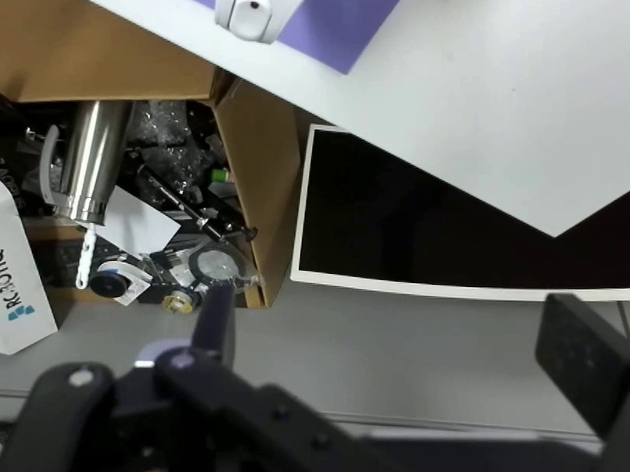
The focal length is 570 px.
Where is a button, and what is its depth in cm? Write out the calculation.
Pixel: (251, 15)
Opposite edges: (232, 10), (269, 20)
Size in pixels = sqrt((269 - 232)**2 + (20 - 10)**2) = 38 px
Real size ~ 1.7 cm
Depth = focal length * real size / size in pixels = 570 * 1.7 / 38 = 25.5 cm
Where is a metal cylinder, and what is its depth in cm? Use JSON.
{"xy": [97, 159], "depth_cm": 89.9}
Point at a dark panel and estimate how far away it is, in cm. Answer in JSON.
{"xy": [451, 234], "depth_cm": 110.4}
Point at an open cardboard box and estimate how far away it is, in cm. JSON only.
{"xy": [265, 189], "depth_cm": 106.2}
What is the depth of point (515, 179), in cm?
53.8
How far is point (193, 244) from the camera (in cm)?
108.3
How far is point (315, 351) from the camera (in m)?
1.161
